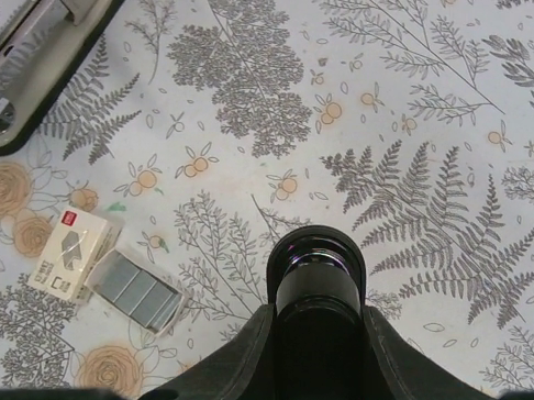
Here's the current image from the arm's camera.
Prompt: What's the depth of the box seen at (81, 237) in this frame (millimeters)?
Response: 261 millimeters

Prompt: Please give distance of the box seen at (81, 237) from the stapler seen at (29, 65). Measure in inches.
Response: 5.1 inches

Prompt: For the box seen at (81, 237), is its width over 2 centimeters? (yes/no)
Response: Yes

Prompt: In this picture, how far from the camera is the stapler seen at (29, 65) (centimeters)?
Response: 28.5 centimeters

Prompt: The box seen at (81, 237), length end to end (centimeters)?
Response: 5.3 centimeters

